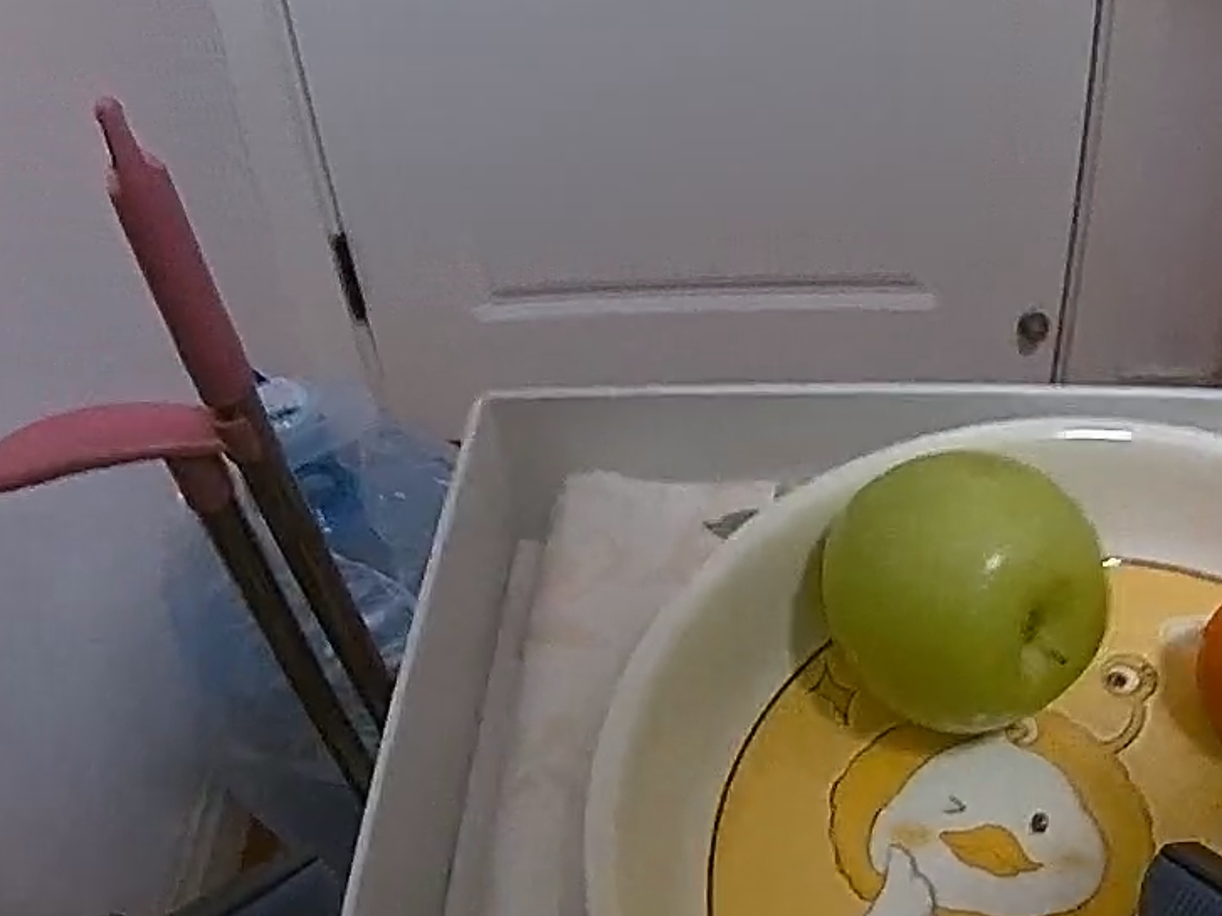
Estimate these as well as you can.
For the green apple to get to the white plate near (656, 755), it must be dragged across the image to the left.
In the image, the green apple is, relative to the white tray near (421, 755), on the right.
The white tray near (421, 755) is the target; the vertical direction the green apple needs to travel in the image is down.
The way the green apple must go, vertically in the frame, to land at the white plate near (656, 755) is down.
